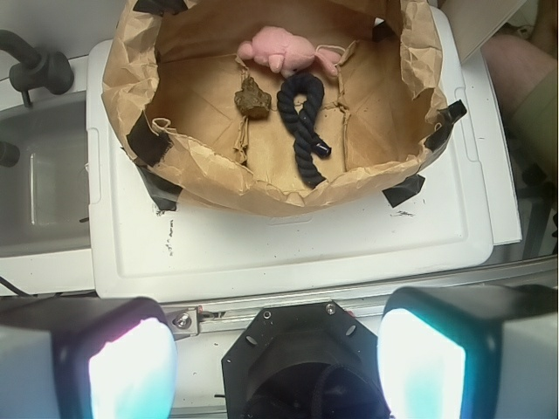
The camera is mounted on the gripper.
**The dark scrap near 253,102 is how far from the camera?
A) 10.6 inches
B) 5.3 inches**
A

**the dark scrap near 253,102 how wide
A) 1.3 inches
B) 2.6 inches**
A

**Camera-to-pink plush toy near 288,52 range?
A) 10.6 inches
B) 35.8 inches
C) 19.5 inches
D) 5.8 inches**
A

